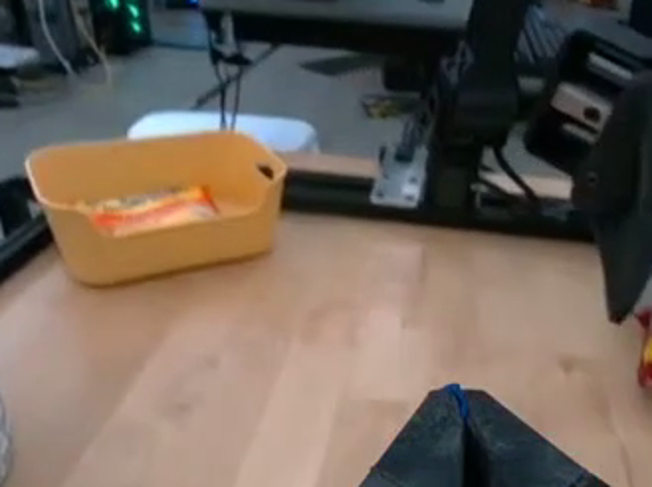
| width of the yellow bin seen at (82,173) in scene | 186mm |
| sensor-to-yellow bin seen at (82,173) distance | 581mm |
